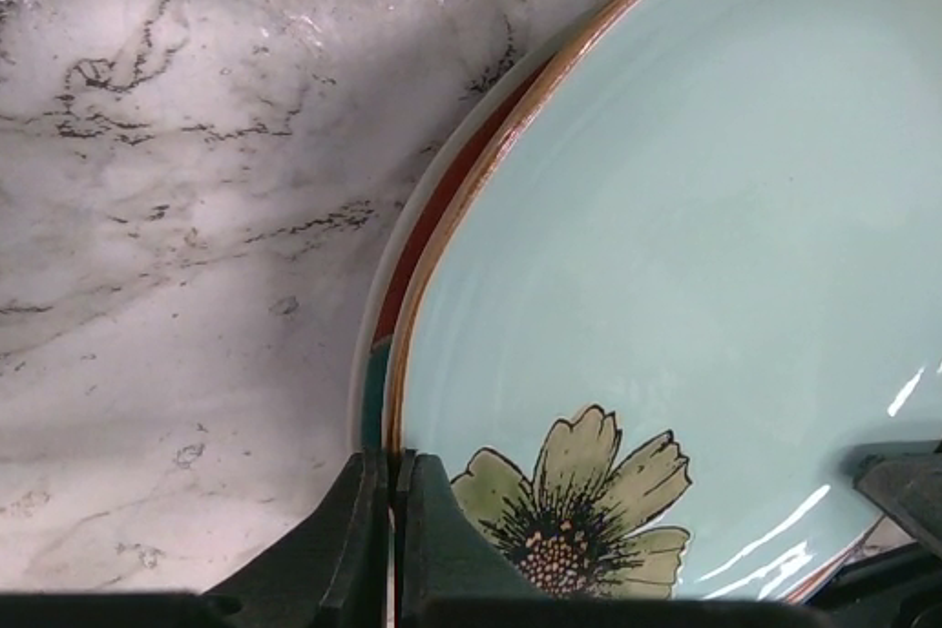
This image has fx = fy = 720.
the flowered plate near (709,276) fingertip range: 4.0 in
